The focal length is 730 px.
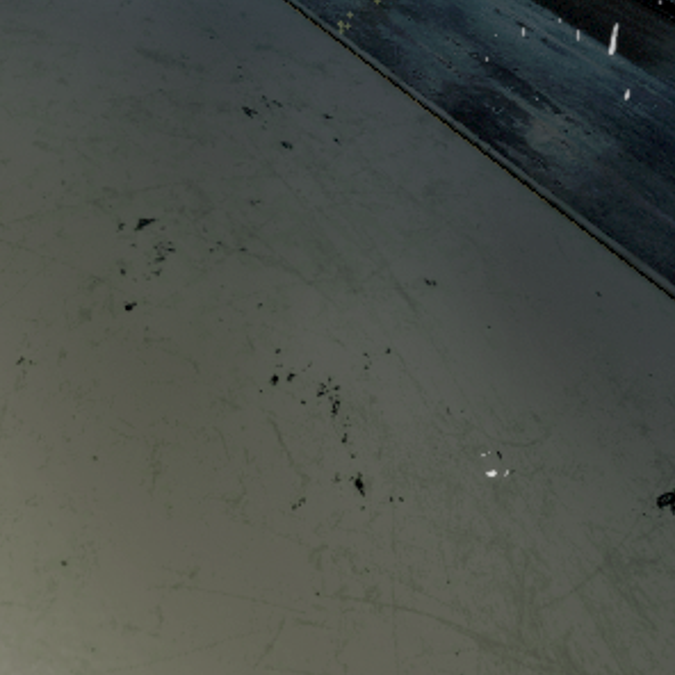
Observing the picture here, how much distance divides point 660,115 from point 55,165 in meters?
14.7

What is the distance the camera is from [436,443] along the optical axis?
1745mm

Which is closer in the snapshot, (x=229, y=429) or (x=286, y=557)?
(x=286, y=557)

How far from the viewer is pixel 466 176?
2505 mm

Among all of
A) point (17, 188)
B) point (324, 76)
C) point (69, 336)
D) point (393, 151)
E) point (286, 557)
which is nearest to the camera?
point (286, 557)

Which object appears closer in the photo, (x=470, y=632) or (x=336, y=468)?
(x=470, y=632)

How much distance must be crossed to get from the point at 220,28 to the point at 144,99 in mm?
653

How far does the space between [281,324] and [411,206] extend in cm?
72

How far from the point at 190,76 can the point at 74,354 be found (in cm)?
125

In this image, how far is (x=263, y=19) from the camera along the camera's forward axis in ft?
9.23

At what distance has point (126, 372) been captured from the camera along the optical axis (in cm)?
156

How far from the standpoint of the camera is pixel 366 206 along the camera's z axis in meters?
2.22

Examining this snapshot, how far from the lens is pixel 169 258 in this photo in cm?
181

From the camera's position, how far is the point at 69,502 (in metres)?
1.36

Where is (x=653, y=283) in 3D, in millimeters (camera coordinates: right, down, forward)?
(957, -189, 2437)

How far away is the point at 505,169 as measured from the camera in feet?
8.57

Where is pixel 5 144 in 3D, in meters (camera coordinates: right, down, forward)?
(-0.92, -0.52, 1.86)

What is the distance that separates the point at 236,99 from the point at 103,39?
530 mm

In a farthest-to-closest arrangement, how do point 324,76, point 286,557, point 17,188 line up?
point 324,76 > point 17,188 > point 286,557

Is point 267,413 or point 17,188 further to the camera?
point 17,188

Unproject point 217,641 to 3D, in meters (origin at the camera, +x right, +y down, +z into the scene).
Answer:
(-0.21, 0.49, 1.32)

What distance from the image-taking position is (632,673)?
158 centimetres

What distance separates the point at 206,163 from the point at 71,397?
90 cm
